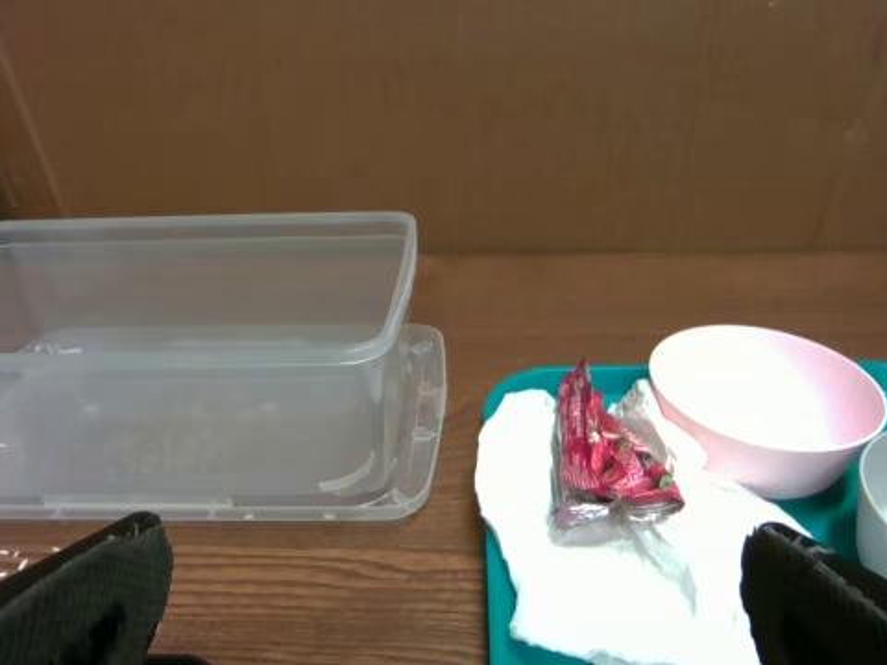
In the pointing direction, the distance still to close between the jaws and the red snack wrapper located at (x=612, y=481) is 16.6 centimetres.
My fingers reach the white napkin located at (x=666, y=569) once I move 9.2 centimetres to the right, 13.9 centimetres down and 12.2 centimetres forward.
For alignment with the red snack wrapper located at (x=612, y=481), the direction of travel is right.
